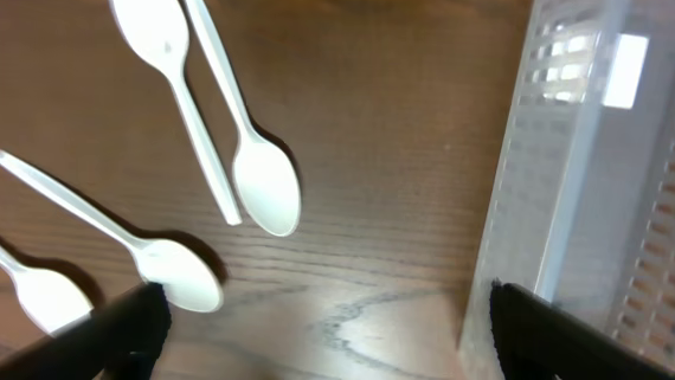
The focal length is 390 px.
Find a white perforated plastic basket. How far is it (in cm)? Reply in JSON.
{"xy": [591, 233], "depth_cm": 26.4}
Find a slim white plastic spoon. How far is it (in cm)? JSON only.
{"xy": [265, 178], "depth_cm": 24.1}
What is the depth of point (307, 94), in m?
0.243
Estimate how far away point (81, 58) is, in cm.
23.4
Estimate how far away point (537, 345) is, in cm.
7.4
